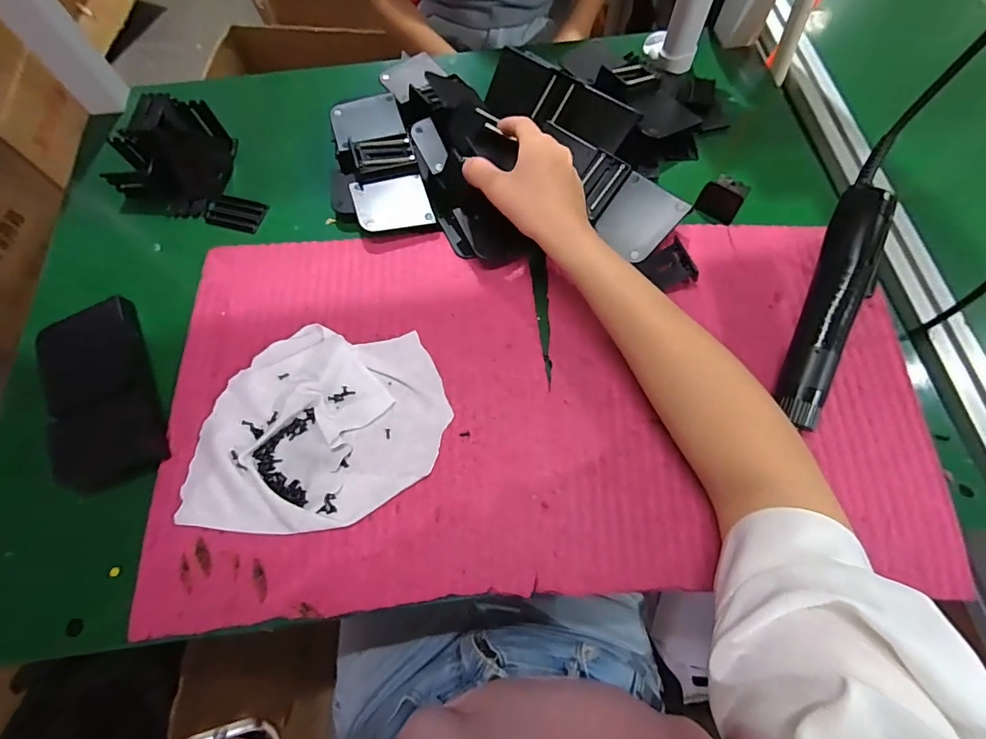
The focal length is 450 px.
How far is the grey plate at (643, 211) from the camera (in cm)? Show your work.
Endpoints: (662, 188), (615, 251)
True size ≈ 7.3 cm
Size in the image = √((662 − 615)² + (251 − 188)²) = 79 px
Depth = focal length × true size ÷ size in the image = 450 × 7.3 ÷ 79 = 41.6 cm
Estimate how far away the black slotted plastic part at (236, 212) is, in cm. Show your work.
Endpoints: (207, 207), (263, 220)
True size ≈ 6.0 cm
Size in the image = √((263 − 207)² + (220 − 207)²) = 57 px
Depth = focal length × true size ÷ size in the image = 450 × 6.0 ÷ 57 = 47.4 cm
